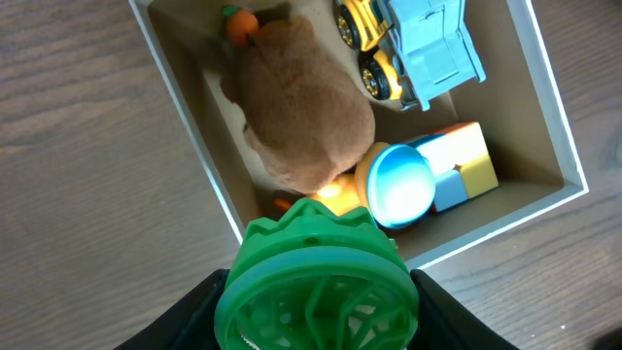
What would you say the width of the brown plush toy at pixel (303,111) is?
a) 32.1 cm
b) 3.4 cm
c) 15.2 cm
d) 7.2 cm
Answer: d
The green ribbed toy at pixel (316,282) and the light blue round cup at pixel (400,185): which one is nearer to the camera?
a) the green ribbed toy
b) the light blue round cup
Answer: a
